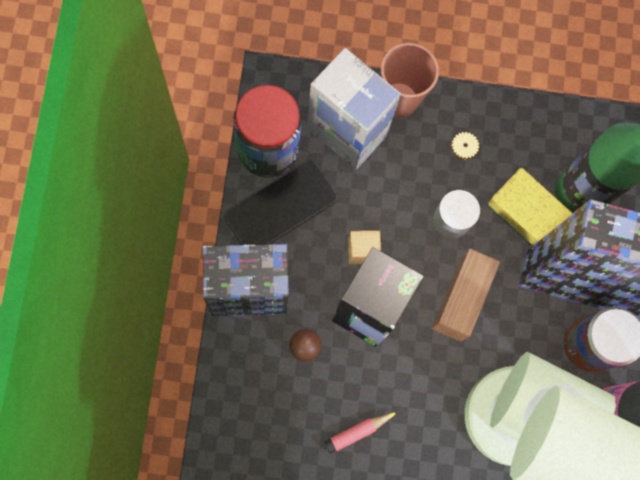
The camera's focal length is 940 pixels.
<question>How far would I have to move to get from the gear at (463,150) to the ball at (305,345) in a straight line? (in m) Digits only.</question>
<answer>0.36</answer>
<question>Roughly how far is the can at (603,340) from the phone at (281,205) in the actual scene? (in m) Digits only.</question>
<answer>0.46</answer>
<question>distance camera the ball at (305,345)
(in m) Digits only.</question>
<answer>1.23</answer>
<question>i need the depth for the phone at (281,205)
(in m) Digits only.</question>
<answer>1.30</answer>
